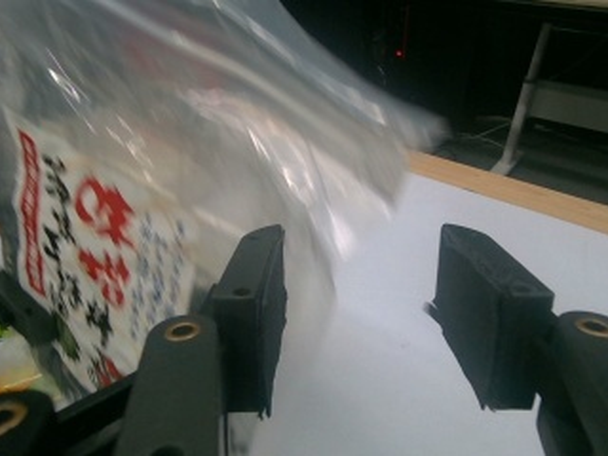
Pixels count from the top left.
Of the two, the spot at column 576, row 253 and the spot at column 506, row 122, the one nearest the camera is the spot at column 576, row 253.
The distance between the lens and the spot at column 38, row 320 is 0.202 m.
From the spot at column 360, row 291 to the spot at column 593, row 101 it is 1.577 m.
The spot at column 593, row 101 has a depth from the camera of 1.464 m.
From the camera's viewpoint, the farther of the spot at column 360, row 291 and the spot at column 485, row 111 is the spot at column 485, row 111.
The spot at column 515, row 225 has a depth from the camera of 0.449 m.
